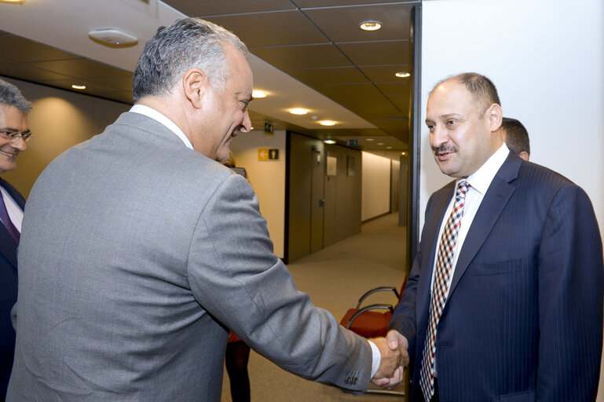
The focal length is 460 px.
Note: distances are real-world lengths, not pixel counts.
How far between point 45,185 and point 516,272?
1380 mm

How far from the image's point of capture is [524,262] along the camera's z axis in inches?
57.3

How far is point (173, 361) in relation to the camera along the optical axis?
3.56 ft

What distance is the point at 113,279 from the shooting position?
0.99 meters

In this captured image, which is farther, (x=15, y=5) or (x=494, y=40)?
(x=15, y=5)

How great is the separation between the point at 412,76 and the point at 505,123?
60cm

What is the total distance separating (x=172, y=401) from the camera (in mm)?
1084

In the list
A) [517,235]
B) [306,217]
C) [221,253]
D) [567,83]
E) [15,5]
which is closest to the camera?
[221,253]

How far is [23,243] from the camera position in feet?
3.68

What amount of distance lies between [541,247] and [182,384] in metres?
1.12

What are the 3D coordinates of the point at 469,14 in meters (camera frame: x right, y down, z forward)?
(0.91, -1.02, 2.50)

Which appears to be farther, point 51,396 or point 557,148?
point 557,148

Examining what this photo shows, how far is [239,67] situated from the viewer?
50.1 inches

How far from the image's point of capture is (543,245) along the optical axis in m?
1.42

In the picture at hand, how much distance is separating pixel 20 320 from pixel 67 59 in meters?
3.88

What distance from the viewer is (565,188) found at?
4.67 ft

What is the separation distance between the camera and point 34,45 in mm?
3850

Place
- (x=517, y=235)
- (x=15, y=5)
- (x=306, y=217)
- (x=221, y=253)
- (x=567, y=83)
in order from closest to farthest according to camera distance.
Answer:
(x=221, y=253)
(x=517, y=235)
(x=567, y=83)
(x=15, y=5)
(x=306, y=217)

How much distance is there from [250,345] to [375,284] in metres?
6.47

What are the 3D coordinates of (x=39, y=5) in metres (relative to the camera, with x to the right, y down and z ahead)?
(-1.68, -1.25, 2.93)

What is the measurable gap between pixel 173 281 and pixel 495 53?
7.22ft

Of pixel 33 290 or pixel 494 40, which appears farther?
pixel 494 40

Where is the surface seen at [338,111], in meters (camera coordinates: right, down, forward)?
(0.57, -1.37, 7.06)
